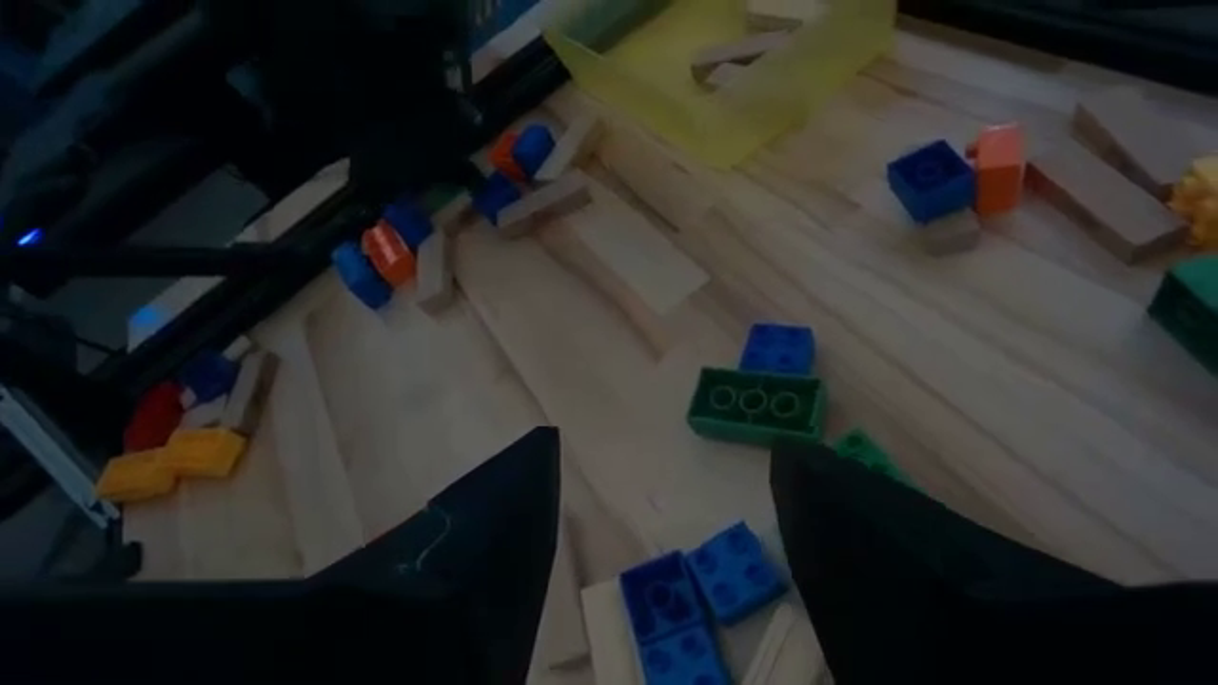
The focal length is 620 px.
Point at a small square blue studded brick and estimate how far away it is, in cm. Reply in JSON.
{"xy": [733, 571], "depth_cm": 27.1}
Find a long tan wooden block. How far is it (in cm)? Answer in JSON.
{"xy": [1135, 227], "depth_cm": 29.1}
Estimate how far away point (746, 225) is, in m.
0.406
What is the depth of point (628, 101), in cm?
49.3
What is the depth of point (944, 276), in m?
0.331
